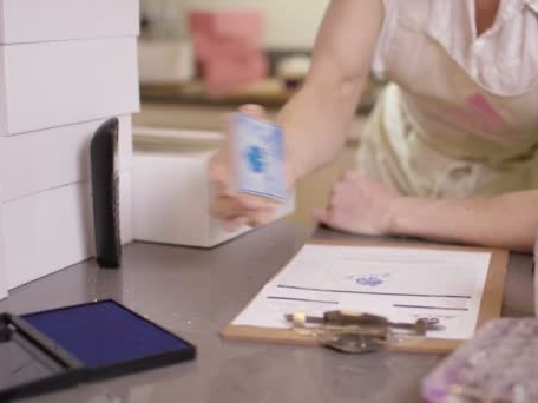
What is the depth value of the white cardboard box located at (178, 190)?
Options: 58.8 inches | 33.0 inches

58.8 inches

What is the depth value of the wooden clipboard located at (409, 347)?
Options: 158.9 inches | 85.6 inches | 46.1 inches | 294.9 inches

46.1 inches

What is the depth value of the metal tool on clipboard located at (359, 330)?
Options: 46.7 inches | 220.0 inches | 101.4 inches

46.7 inches

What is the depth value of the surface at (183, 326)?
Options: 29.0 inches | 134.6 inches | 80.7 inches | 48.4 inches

48.4 inches

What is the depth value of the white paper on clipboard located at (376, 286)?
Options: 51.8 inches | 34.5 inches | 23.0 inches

51.8 inches

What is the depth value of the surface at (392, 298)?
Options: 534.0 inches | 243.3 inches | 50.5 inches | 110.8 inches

50.5 inches

